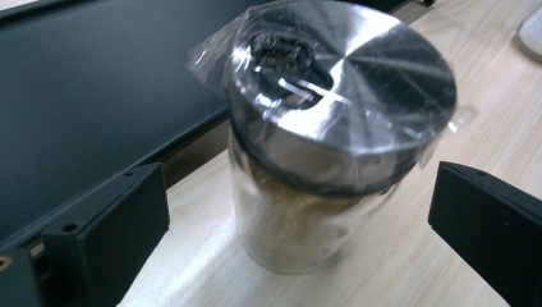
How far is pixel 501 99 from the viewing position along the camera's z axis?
237mm

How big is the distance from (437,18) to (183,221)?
345 millimetres

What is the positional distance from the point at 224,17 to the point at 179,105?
0.382ft

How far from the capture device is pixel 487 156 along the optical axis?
195 mm

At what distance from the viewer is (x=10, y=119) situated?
7.14 inches

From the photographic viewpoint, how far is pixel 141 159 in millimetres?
167

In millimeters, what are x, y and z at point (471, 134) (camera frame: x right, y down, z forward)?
(150, -14, 207)

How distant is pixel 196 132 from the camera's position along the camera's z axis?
17.9 cm

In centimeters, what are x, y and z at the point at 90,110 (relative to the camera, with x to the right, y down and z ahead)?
(-12.5, -3.0, 19.0)

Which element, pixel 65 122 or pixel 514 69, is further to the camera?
pixel 514 69

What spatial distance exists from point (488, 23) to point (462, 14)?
30mm

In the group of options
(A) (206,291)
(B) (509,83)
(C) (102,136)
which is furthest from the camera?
(B) (509,83)

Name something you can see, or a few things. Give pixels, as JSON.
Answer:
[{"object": "jar", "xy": [320, 159]}]

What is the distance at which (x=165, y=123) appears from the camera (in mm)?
185

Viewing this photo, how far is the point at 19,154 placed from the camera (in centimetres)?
16.7

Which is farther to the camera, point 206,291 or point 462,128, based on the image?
point 462,128

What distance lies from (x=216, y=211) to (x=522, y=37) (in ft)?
1.140

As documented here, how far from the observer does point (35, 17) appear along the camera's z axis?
0.242 metres
